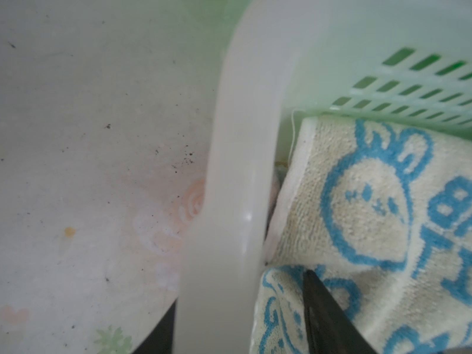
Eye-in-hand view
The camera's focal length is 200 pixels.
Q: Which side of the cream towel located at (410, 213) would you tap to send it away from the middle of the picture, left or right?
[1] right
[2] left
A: [2] left
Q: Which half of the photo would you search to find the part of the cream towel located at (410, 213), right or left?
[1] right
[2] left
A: [1] right
